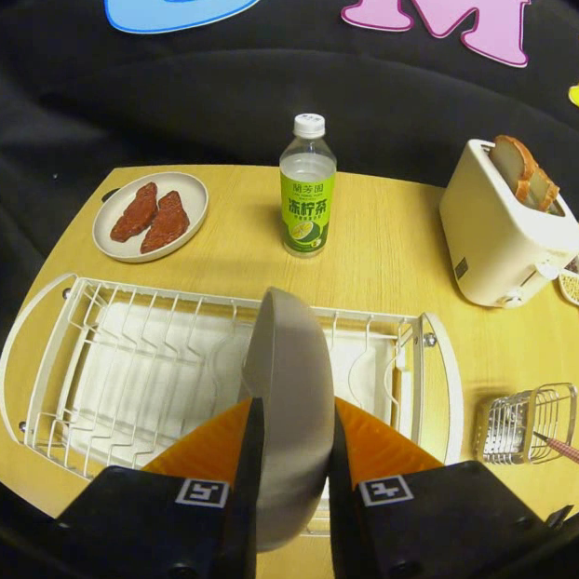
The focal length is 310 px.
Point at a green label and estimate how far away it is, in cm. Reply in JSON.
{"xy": [304, 194], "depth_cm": 31.1}
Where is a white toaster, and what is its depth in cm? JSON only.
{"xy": [515, 243], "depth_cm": 26.0}
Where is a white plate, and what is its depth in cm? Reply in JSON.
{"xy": [180, 182], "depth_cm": 48.2}
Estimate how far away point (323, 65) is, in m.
0.366
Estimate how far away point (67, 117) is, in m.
0.411
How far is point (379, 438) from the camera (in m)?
0.099
